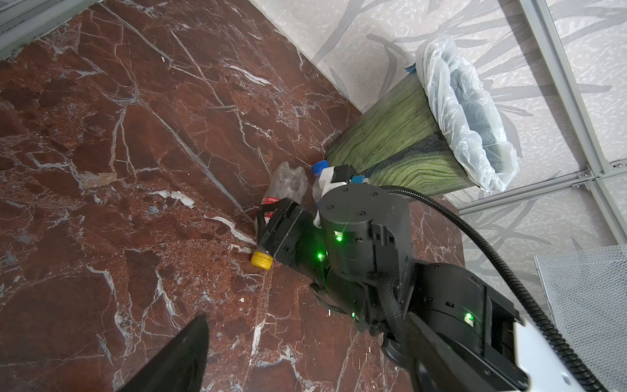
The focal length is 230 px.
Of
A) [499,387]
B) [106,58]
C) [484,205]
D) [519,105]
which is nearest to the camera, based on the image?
[499,387]

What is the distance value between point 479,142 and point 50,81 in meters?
0.52

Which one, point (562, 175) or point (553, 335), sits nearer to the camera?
point (553, 335)

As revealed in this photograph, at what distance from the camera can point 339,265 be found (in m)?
0.19

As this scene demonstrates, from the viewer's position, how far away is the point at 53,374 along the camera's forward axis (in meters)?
0.20

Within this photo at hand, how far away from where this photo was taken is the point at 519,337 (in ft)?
0.58

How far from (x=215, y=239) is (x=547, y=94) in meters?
0.83

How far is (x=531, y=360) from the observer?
168 mm

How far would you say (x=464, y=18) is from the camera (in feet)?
1.72

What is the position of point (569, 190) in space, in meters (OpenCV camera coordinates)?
(0.815, -0.015, 0.775)

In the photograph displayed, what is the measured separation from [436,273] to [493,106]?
404 millimetres

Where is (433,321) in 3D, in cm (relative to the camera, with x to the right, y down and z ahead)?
(8.7, 8.6, 17.4)

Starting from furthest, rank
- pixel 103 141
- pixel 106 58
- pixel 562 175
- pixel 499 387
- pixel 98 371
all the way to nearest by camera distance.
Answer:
pixel 562 175, pixel 106 58, pixel 103 141, pixel 98 371, pixel 499 387

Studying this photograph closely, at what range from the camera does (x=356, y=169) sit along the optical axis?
450mm

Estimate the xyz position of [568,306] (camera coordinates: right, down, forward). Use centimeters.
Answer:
(63.6, 25.7, 60.5)

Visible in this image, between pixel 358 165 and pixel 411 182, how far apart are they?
0.319 feet

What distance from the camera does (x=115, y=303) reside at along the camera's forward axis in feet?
0.80

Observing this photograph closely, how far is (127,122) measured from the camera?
0.30m

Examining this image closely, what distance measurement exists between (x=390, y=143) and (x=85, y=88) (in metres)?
0.43

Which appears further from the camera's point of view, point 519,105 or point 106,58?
point 519,105

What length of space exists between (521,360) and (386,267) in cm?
10.4

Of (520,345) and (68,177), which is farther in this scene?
(68,177)

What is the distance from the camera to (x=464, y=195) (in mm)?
942
